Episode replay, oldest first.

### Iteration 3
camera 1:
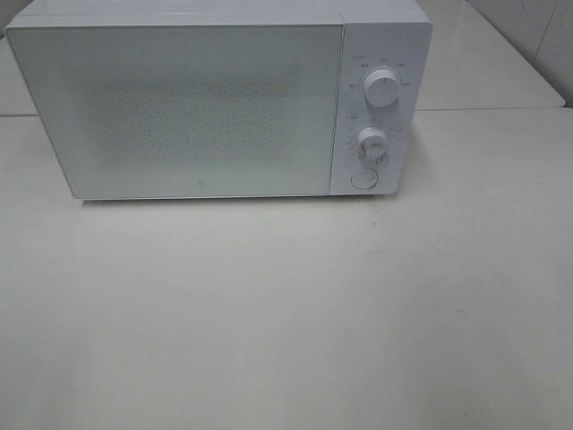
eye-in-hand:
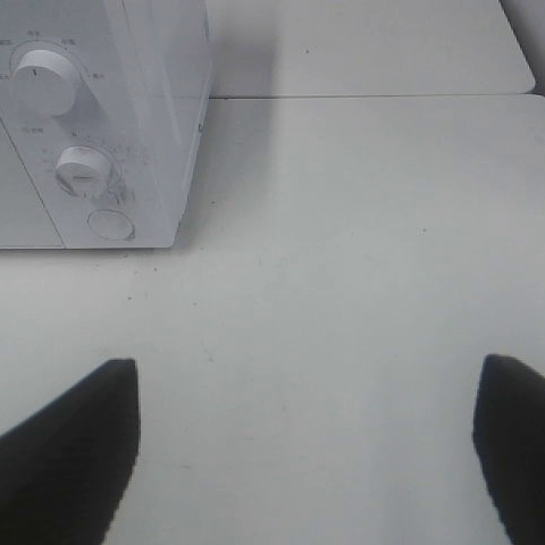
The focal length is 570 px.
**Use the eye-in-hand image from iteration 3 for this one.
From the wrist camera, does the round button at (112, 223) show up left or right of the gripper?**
To line up with the round button at (112, 223), the gripper must shift left.


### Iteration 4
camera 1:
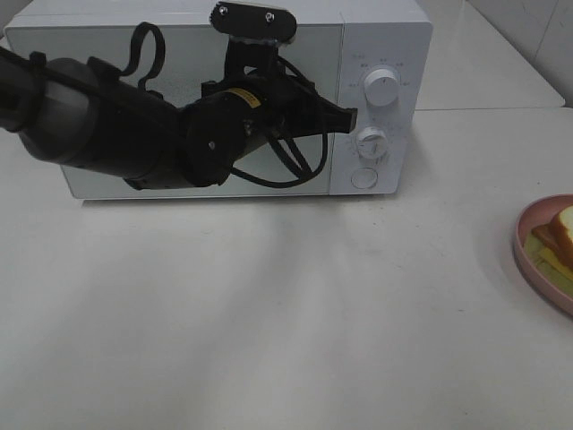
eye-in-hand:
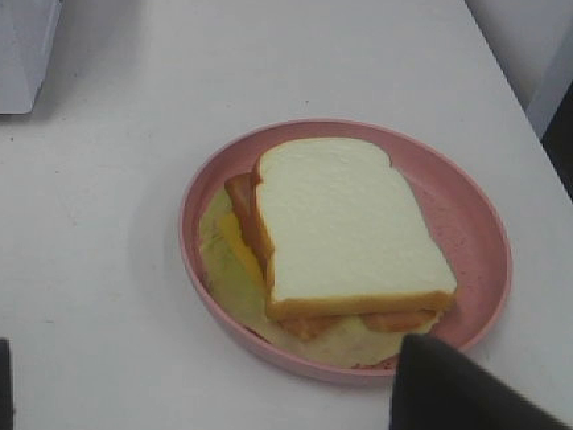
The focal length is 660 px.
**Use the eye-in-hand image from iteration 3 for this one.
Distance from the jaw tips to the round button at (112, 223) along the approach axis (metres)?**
The approach-axis offset between the TCP and the round button at (112, 223) is 0.342 m.

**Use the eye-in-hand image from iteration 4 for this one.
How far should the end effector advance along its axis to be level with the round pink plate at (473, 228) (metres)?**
The approach-axis offset between the TCP and the round pink plate at (473, 228) is 0.309 m.

